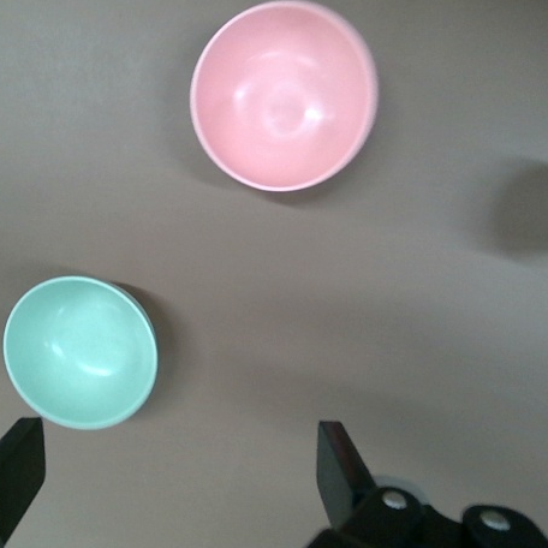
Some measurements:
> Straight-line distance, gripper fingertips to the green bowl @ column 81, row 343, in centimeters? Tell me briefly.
Distance from the fingertips to the green bowl: 31 cm.
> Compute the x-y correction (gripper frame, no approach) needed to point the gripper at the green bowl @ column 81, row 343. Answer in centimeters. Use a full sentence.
You'd move 12 cm left and 5 cm down.
